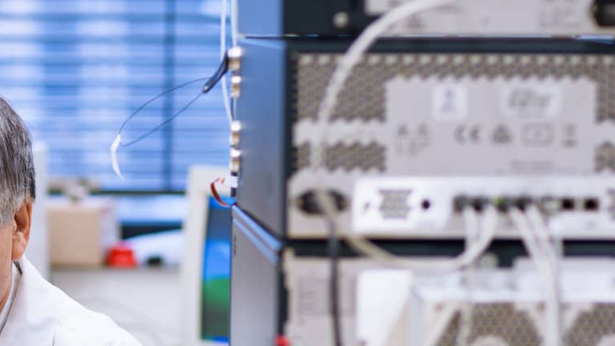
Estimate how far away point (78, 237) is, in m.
5.525
